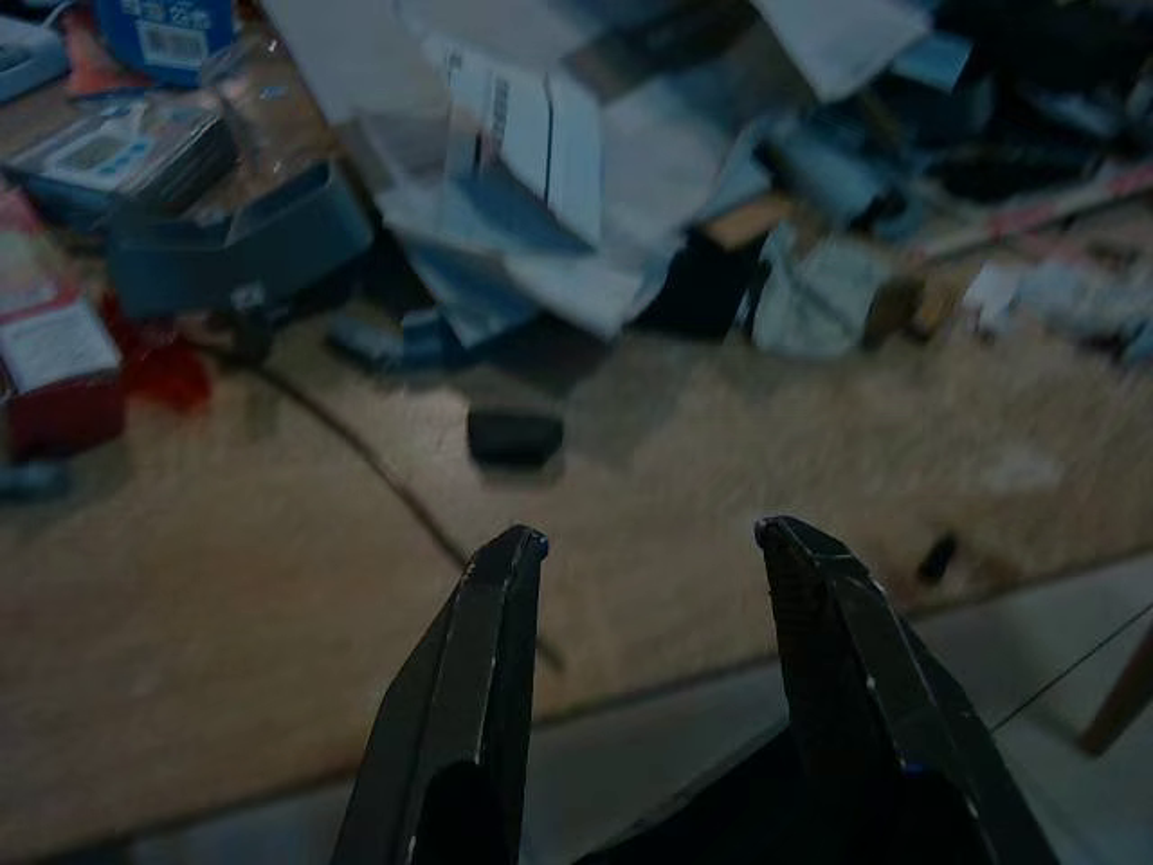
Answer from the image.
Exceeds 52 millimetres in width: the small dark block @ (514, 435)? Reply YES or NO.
NO
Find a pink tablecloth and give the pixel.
I can't tell, because I don't see any pink tablecloth.
